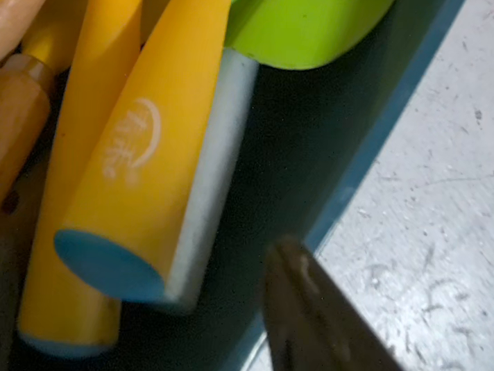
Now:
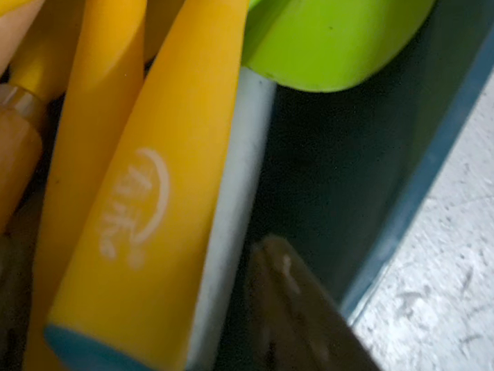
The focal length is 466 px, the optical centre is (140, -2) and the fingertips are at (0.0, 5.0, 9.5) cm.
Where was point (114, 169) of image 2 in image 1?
[115, 115]
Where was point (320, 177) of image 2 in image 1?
[294, 147]
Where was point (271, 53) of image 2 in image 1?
[252, 36]
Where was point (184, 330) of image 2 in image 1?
[170, 251]
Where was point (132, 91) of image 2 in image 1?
[130, 61]
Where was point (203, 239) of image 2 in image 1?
[188, 182]
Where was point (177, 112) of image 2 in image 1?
[169, 73]
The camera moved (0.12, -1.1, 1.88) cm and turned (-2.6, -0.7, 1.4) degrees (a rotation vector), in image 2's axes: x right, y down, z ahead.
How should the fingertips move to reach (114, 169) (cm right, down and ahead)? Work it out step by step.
In image 1: (115, 115)
Lens distortion: small
With the camera's turn undone = (115, 115) rotated by (2.6, 0.7, -1.4) degrees = (124, 93)
Shift in y = 93 - 169 = -76 px
Pixels from centre = 93 - (-2) = 95 px
Depth = (focal length · move down - pixels from centre · move ahead) / shift = (466 · (-1.1) - 95 · 1.88) / (-76) = (-512.6 - 178.6) / (-76) = -691.2 / (-76) = 9.1 cm
Right of the camera ≈ -0.5 cm
Down from the camera ≈ 3.1 cm
From the fingertips = (right, down, depth) - fingertips = (-0.5, 3.1, 9.1) - (0.0, 5.0, 9.5) = (-0.5, -1.9, -0.4) cm
If I closed now, would that point be between the fingertips? no
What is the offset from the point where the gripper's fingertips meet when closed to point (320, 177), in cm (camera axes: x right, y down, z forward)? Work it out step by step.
In image 1: (294, 147)
Lens distortion: small
With the camera's turn undone = (294, 147) rotated by (2.6, 0.7, -1.4) degrees = (302, 121)
Shift in y = 121 - 177 = -56 px
Pixels from centre = 121 - (-2) = 123 px
Depth = (focal length · move down - pixels from centre · move ahead) / shift = (466 · (-1.1) - 123 · 1.88) / (-56) = (-512.6 - 231.24) / (-56) = -743.84 / (-56) = 13.3 cm
Right of the camera ≈ 5.1 cm
Down from the camera ≈ 4.8 cm
From the fingertips = (right, down, depth) - fingertips = (5.1, 4.8, 13.3) - (0.0, 5.0, 9.5) = (5.1, -0.2, 3.8) cm
If I closed now, would that point be between the fingertips? no
